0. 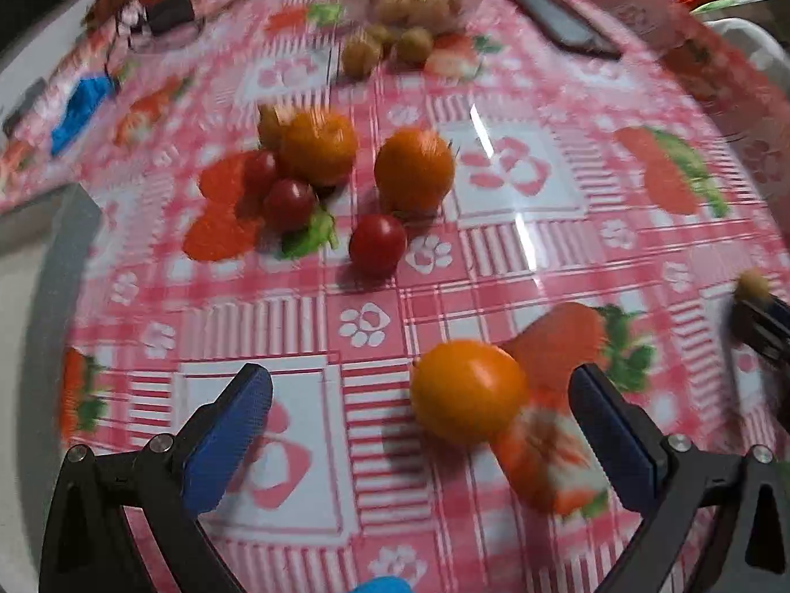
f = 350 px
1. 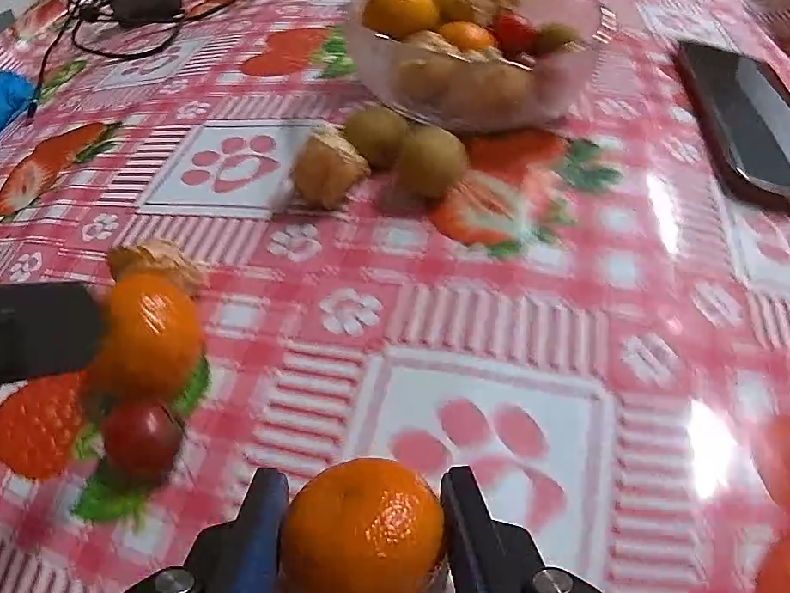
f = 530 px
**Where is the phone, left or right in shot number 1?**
Right

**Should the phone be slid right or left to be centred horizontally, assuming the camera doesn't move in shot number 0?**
Left

